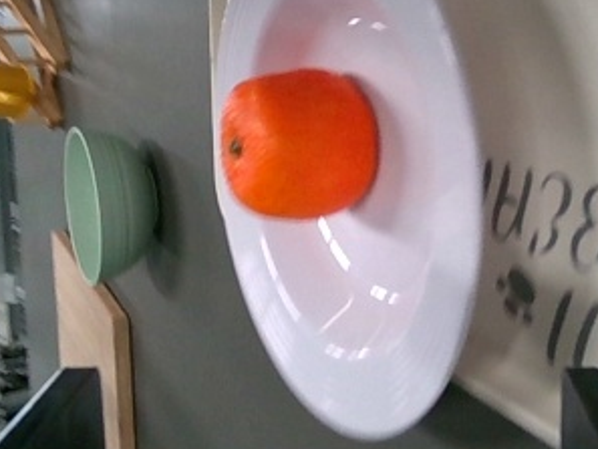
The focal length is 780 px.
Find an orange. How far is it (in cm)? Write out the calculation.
Location: (296, 127)
Edges: (220, 142), (377, 142)
Size in the image = 377 - 220 = 157 px
Physical size ≈ 6.7 cm
Distance = focal length · physical size / size in the image = 780 · 6.7 / 157 = 33.3 cm
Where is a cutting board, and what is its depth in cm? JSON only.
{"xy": [91, 319], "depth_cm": 85.6}
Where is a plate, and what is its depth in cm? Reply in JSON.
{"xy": [359, 292], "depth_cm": 35.3}
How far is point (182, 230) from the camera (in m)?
0.607
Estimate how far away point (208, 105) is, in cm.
53.9
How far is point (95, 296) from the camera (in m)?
0.831
